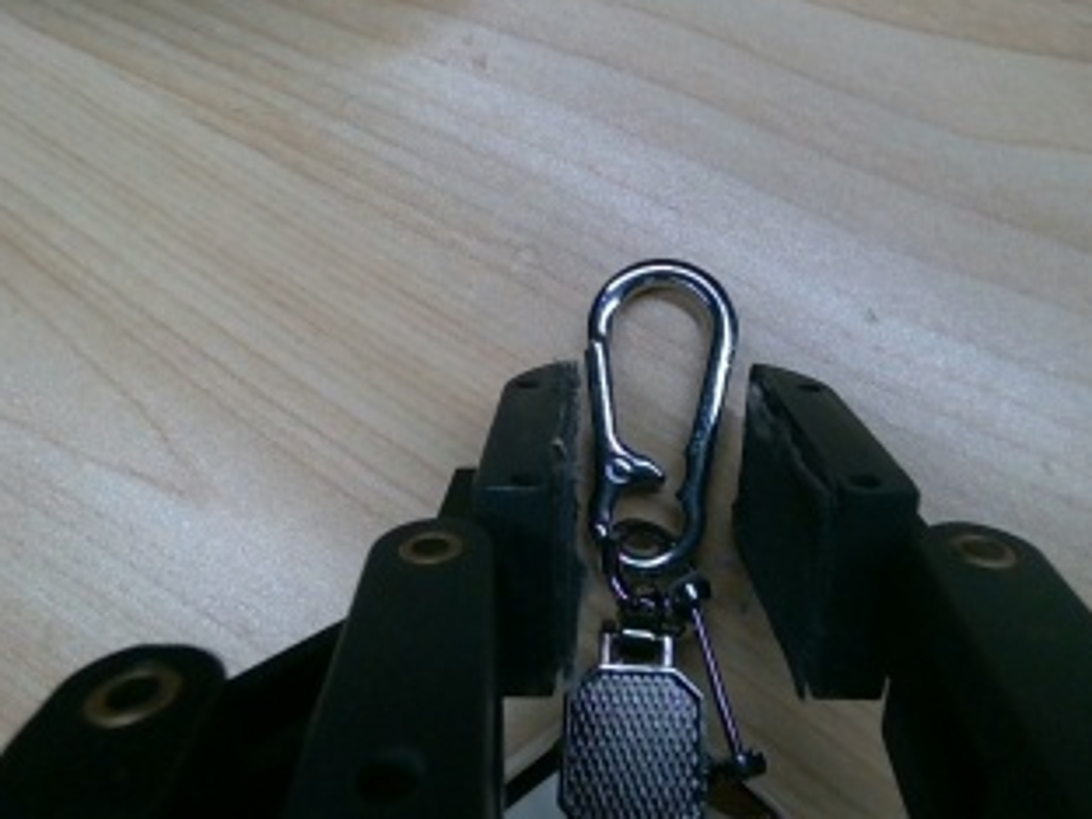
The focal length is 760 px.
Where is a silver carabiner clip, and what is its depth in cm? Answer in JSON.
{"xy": [628, 470], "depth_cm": 9.3}
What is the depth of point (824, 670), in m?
0.075
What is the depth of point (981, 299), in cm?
11.5
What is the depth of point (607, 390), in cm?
10.9
